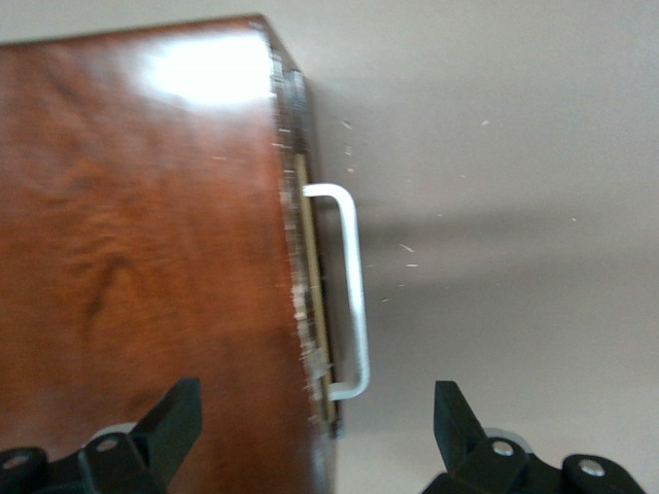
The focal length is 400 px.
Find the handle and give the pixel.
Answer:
(350, 279)

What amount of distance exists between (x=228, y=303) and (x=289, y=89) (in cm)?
13.2

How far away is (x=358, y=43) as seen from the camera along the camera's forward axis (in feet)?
1.26

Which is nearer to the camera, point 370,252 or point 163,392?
point 163,392

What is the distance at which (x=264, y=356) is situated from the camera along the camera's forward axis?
0.24 meters

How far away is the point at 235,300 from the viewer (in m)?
0.23

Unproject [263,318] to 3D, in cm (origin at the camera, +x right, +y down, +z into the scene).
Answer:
(-4.1, 3.9, 23.5)

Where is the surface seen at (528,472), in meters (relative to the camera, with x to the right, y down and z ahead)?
(0.048, 0.055, 0.098)

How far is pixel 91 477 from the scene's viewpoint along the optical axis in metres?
0.10

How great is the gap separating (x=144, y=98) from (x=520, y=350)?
460 mm

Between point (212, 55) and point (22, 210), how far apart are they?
137mm

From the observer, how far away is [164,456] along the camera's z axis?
0.398 feet

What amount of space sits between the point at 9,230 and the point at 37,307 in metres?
0.05

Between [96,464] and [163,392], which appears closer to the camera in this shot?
[96,464]

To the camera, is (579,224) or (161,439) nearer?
(161,439)

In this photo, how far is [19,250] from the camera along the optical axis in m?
0.23

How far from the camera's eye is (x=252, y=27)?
19.4cm

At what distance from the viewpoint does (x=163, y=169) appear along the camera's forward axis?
212mm
